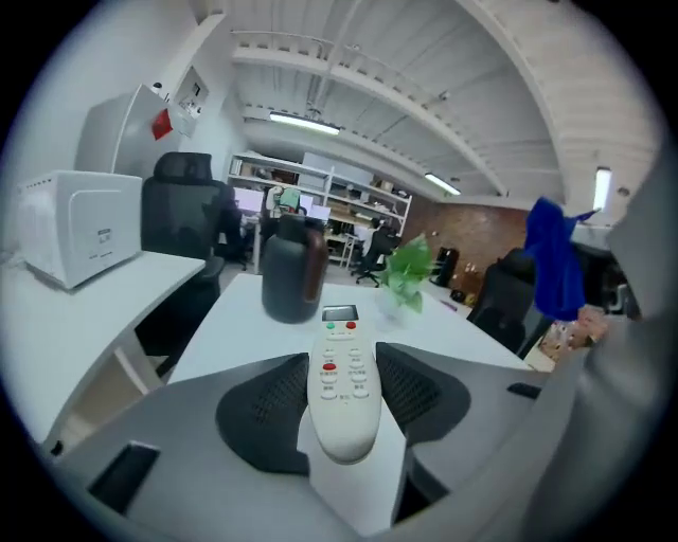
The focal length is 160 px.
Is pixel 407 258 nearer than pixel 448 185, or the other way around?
pixel 407 258

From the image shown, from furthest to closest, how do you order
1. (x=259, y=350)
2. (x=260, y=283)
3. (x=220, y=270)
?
(x=220, y=270) → (x=260, y=283) → (x=259, y=350)

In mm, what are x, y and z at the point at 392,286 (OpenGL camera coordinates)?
(101, -36, -307)

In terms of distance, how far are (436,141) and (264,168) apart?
140.59 inches

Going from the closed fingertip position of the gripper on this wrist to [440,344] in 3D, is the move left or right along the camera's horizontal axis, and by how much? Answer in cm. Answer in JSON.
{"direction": "right", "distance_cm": 24.2}

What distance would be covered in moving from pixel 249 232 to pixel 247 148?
2.355 metres

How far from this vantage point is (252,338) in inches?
9.78

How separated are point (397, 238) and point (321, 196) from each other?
5.713ft

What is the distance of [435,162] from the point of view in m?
2.890

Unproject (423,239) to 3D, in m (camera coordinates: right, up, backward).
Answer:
(0.181, 0.063, -0.330)

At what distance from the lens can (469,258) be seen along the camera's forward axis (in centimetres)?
351.8

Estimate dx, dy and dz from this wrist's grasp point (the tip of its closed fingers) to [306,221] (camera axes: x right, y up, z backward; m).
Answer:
(-0.068, 0.134, -0.156)

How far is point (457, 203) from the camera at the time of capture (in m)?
3.916

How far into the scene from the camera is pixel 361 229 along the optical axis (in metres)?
2.868

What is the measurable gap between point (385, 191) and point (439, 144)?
1.415 meters

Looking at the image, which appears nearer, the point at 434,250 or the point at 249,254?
the point at 249,254

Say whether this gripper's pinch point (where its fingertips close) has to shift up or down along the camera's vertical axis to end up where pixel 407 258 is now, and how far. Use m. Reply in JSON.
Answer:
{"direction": "up", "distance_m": 0.074}

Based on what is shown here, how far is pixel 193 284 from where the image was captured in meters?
0.410

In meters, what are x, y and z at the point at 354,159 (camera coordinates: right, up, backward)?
(0.297, 2.505, -3.251)

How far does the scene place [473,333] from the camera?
16.49 inches

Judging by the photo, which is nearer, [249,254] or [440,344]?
[440,344]

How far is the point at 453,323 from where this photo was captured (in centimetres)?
47.1

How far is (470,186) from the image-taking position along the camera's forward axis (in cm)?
324.1

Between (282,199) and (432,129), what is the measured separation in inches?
94.29

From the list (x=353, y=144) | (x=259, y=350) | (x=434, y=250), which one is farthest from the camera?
(x=434, y=250)

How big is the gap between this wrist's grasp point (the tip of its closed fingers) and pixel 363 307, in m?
0.358

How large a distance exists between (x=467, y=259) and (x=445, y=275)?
0.735m
